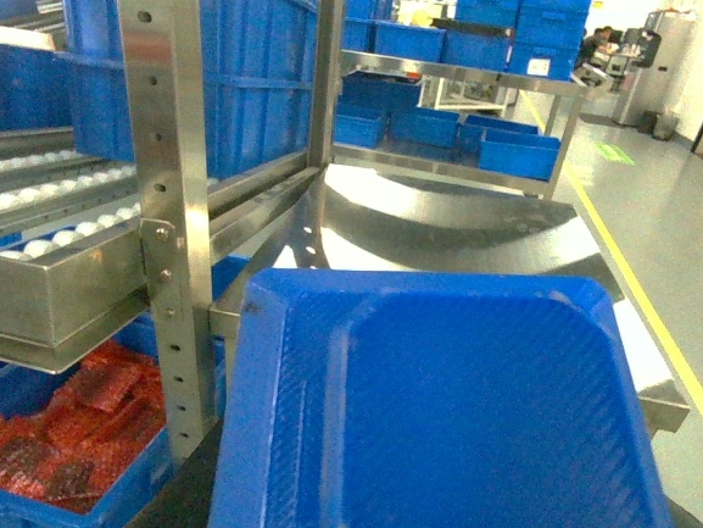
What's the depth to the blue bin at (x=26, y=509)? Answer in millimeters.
It's 610 millimeters away.
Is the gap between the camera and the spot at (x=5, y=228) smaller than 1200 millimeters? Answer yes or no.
yes
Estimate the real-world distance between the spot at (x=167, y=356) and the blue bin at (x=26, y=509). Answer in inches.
The distance is about 11.0 inches.
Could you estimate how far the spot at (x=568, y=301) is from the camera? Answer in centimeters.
Roughly 7.0 centimeters.
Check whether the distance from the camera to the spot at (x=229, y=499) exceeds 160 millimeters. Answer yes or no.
no
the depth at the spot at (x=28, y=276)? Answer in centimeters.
It's roughly 38.9 centimeters from the lens.
